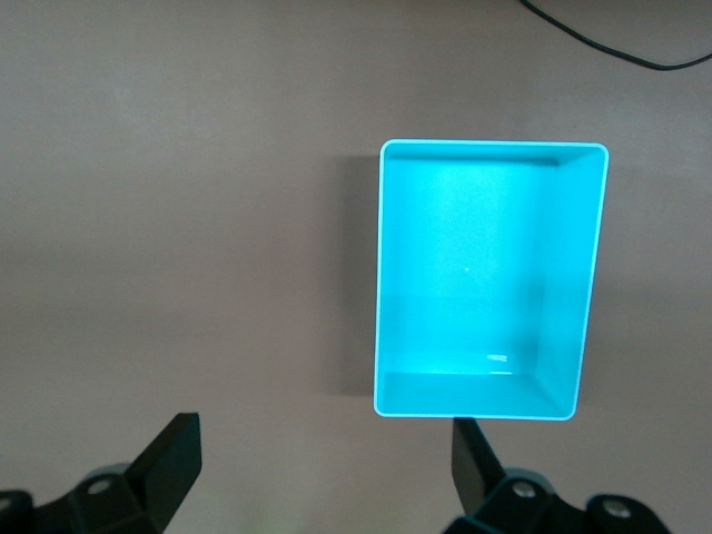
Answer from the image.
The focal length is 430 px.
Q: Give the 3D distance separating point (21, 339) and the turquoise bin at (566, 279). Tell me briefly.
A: Close to 29.6 in.
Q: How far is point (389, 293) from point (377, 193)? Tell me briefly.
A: That's roughly 5.3 in.
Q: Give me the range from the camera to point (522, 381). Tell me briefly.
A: 23.3 in from the camera.
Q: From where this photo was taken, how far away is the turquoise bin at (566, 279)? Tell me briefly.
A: Approximately 20.6 in.
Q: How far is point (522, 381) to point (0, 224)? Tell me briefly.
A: I get 29.3 in.
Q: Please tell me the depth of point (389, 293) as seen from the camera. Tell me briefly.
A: Looks like 23.1 in.
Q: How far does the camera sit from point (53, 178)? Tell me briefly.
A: It's roughly 22.3 in from the lens.
